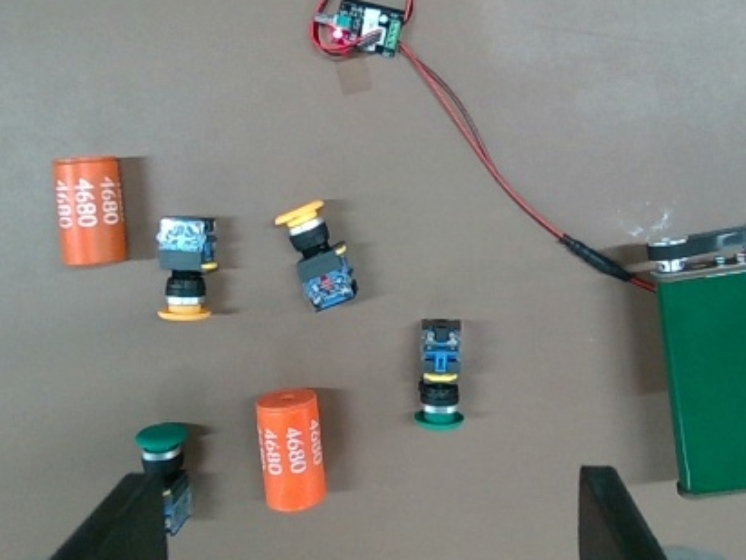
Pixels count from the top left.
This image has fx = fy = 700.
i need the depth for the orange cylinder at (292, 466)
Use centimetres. 51.6 centimetres
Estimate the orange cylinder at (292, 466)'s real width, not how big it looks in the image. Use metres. 0.044 metres
